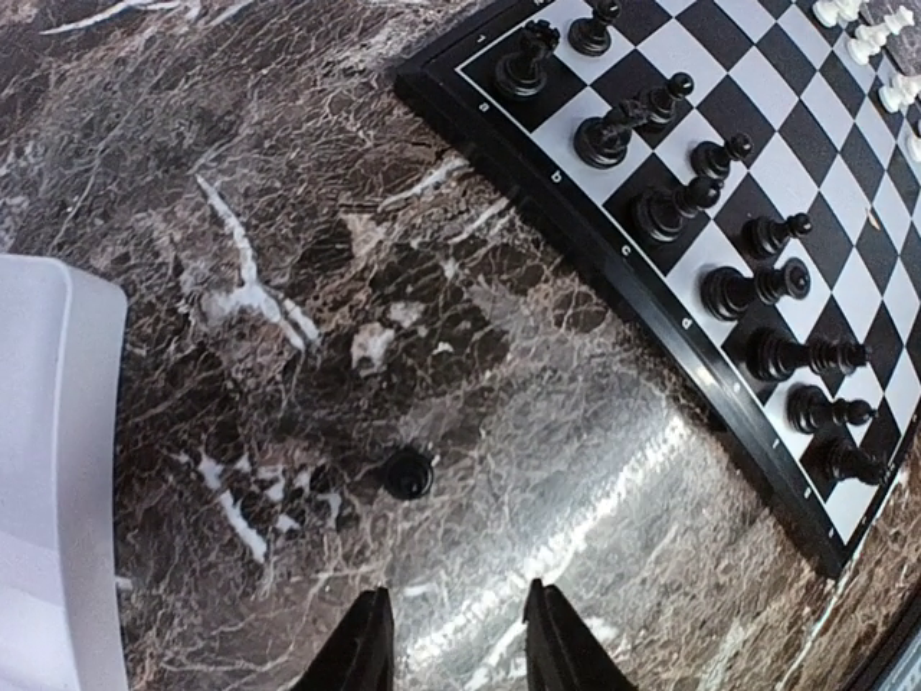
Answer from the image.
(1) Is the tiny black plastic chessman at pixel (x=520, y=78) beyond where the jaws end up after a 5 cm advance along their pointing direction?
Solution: Yes
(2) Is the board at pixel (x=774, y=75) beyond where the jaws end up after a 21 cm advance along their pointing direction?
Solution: No
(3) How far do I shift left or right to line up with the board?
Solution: Right by 14.1 cm
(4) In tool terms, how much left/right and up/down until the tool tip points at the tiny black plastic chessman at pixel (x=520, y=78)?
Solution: Right by 1.9 cm, then up by 10.7 cm
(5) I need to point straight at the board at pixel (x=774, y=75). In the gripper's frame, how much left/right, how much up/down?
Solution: Right by 14.1 cm, then up by 13.1 cm
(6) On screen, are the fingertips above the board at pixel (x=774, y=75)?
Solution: No
